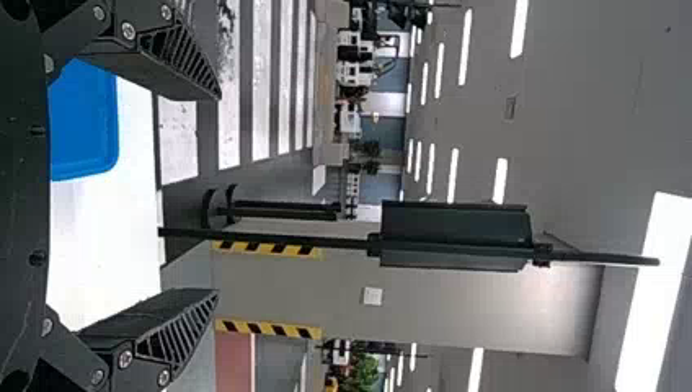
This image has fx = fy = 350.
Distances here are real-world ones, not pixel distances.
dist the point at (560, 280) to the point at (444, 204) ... 1.2 m
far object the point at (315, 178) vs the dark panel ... the point at (315, 178)
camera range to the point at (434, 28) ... 8.4 m
